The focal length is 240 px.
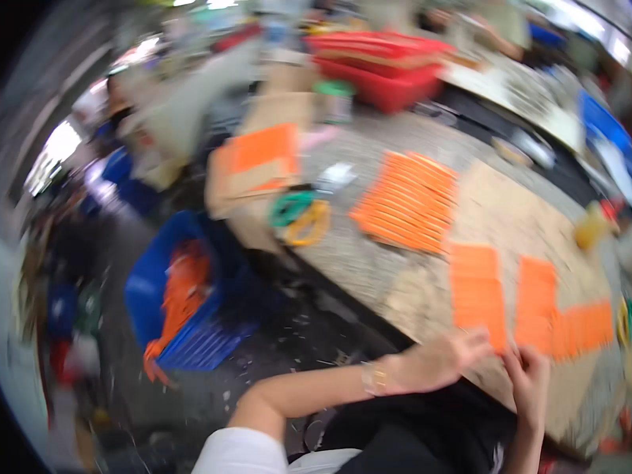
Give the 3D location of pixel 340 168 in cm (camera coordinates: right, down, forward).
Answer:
(5.3, -15.1, 52.1)

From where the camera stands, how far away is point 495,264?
1.104 feet

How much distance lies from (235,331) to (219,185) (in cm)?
72.0

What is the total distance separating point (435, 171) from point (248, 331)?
1.021 m

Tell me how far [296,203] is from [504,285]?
0.427m

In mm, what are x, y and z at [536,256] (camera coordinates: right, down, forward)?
(407, 35, 314)

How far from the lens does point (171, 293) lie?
3.140ft

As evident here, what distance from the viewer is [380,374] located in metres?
0.250

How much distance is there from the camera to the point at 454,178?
0.429 metres

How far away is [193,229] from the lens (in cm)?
99.4

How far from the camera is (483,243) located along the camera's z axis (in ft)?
1.185

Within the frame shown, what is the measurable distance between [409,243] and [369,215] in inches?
3.59

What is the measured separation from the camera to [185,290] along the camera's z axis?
93.2cm

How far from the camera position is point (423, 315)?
344mm

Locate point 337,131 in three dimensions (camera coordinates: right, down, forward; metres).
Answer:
(0.052, -0.275, 0.593)

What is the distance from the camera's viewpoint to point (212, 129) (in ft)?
2.292
